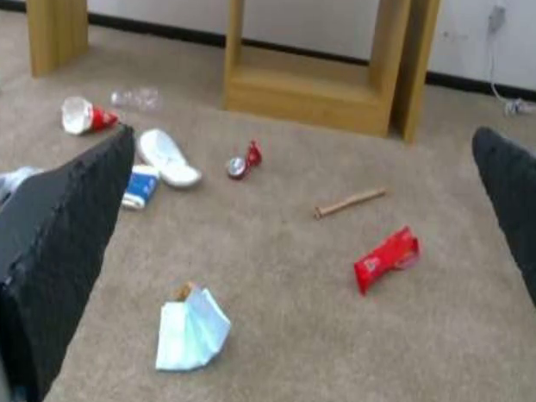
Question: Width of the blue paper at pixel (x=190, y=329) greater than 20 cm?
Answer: no

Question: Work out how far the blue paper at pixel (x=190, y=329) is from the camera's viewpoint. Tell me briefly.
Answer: 67.9 cm from the camera.

